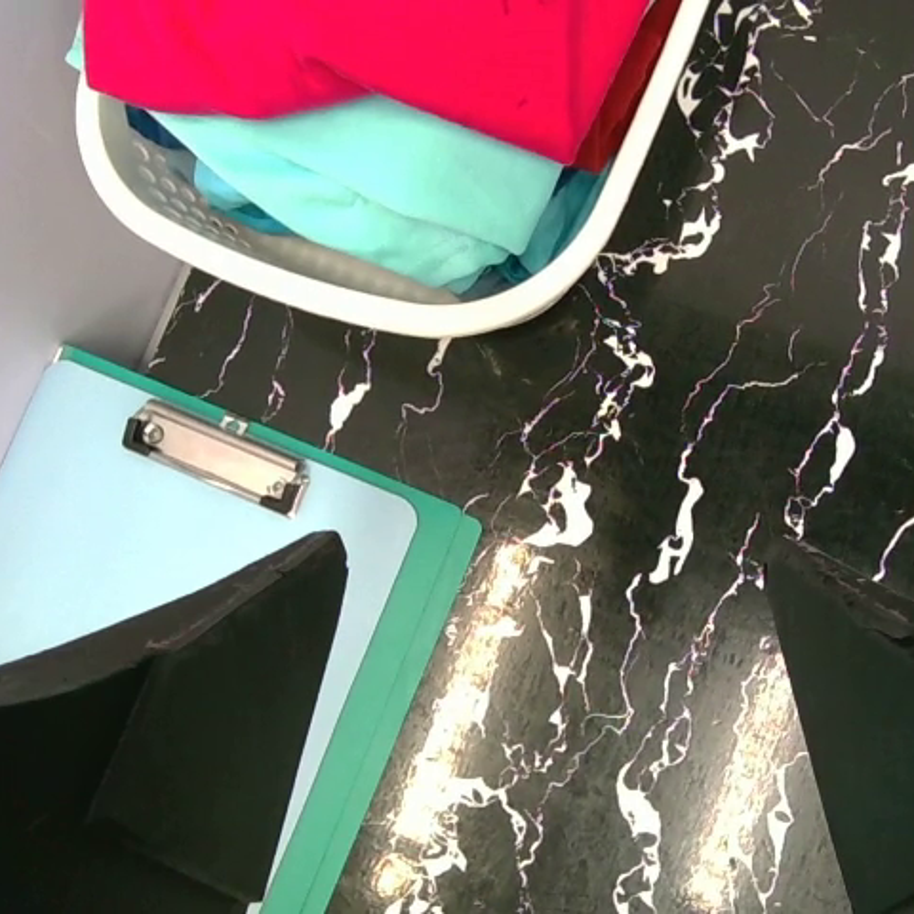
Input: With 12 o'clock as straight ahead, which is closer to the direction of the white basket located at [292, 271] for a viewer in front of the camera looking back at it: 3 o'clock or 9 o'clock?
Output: 3 o'clock
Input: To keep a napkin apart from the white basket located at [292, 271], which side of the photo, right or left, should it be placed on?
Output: right
